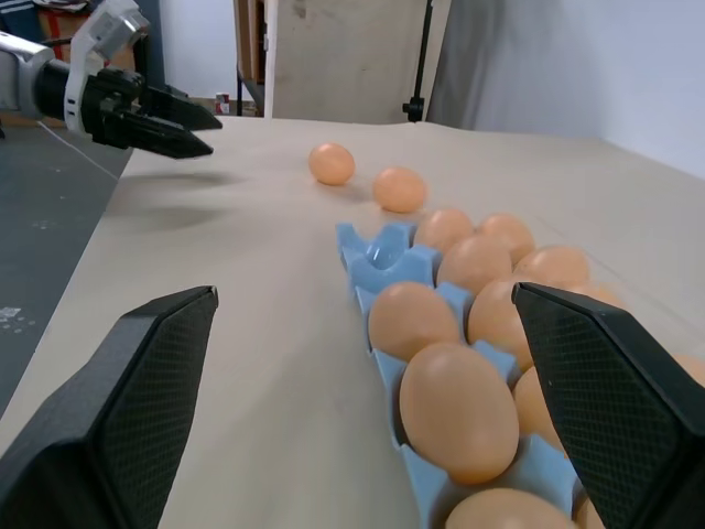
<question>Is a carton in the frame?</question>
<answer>yep</answer>
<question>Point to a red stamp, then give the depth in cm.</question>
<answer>red stamp not visible</answer>
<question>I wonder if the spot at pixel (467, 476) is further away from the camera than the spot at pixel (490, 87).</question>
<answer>nope</answer>
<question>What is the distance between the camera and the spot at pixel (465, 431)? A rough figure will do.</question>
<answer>approximately 15 centimetres</answer>
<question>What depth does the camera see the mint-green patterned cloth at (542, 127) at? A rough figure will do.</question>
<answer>no mint-green patterned cloth in view</answer>
